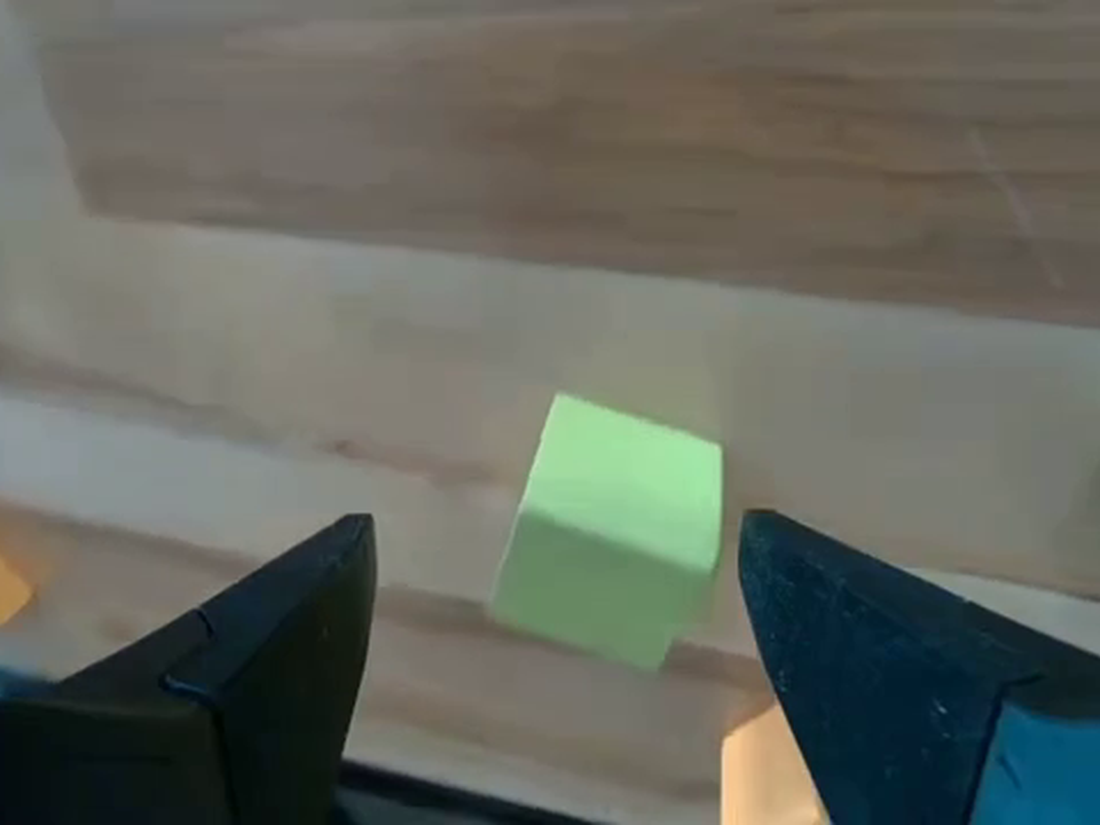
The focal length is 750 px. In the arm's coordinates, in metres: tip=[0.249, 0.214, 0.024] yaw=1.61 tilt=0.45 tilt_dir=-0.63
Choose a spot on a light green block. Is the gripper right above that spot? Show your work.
Light green block: at (606, 580)
Going straight down, the gripper lands at: (579, 496)
Gap right in the picture ≈ 0.007 m
Gap up in the picture ≈ -0.011 m
Picture right, in the arm's axes = (cos(yaw), sin(yaw)) = (cos(1.61), sin(1.61)) = (-0.039, 0.999)
Picture up, in the arm's axes = (-sin(yaw), cos(yaw)) = (-0.999, -0.039)
Move = gap right × picture right + gap up × picture up = 0.007 × (-0.039, 0.999) + (-0.011) × (-0.999, -0.039) = (0.011, 0.007) m
Goal = tip + move = (0.249, 0.214) + (0.011, 0.007) = (0.260, 0.221) m
Distance to move = √(0.011² + 0.007²) = 0.013 m
Lined up (within 0.02 m)? 0.013 < 0.02, so yes
